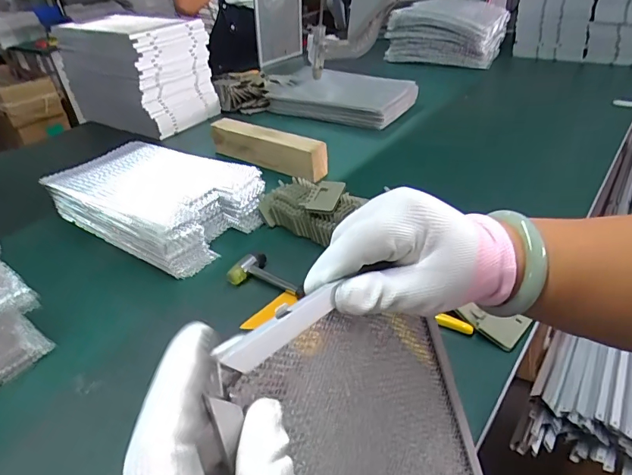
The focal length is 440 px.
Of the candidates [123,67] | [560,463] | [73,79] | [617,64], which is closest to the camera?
[560,463]

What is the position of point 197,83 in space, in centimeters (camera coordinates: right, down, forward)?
(-28.7, -37.1, 106.5)

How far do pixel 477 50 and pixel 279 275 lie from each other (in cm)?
107.7

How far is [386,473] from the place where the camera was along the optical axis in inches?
11.44

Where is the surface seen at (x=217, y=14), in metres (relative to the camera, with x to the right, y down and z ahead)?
(-0.336, -0.759, 1.498)

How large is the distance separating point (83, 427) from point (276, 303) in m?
0.244

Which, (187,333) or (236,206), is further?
(236,206)

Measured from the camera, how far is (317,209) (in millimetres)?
628

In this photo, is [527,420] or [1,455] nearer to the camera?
[1,455]

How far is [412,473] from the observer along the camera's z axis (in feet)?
1.013

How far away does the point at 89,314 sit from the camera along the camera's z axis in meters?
0.579

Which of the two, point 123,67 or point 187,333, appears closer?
point 187,333

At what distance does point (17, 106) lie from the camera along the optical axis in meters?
2.188

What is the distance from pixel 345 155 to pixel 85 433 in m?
0.856

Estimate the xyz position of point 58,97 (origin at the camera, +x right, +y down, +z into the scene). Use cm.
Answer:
(-123.6, -67.2, 211.5)

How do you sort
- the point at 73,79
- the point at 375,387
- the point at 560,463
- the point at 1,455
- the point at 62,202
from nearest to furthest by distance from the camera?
the point at 375,387
the point at 1,455
the point at 560,463
the point at 62,202
the point at 73,79

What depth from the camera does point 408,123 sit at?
111.6cm

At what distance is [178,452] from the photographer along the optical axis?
150 millimetres

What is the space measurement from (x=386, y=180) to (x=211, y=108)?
0.538 meters

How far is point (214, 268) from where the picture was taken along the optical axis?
25.38 inches

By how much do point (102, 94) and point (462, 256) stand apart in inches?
42.92

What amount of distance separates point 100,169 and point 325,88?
0.582m

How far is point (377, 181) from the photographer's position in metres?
1.298
